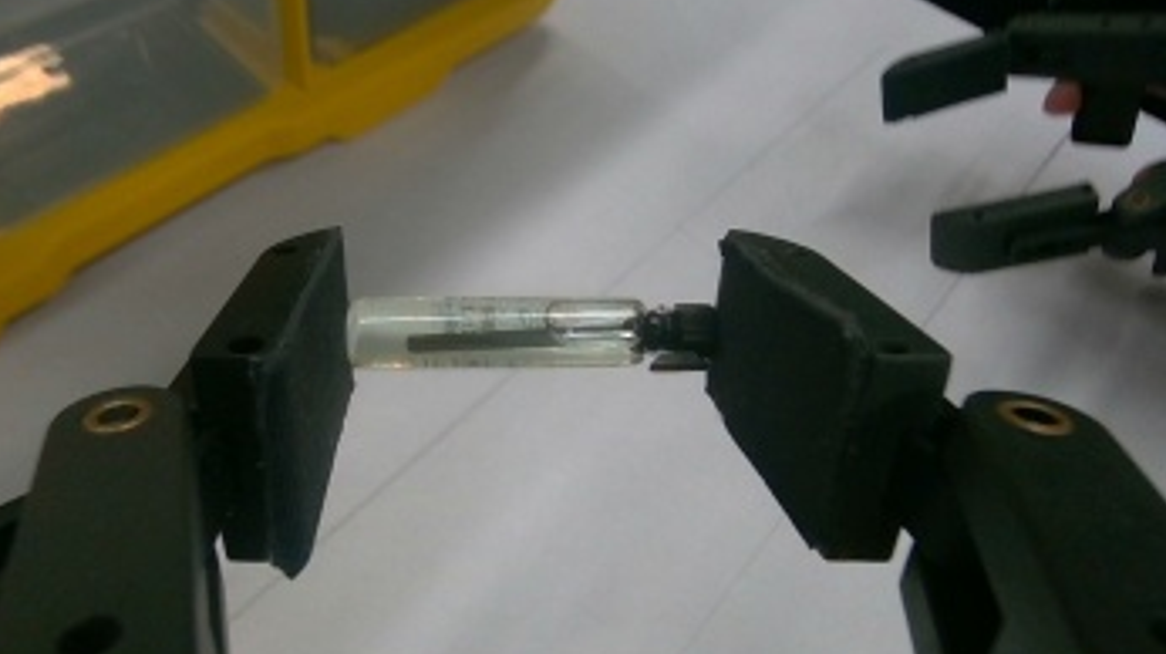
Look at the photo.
Measured end to end, the vial at (409, 332) is approximately 4.7 centimetres.
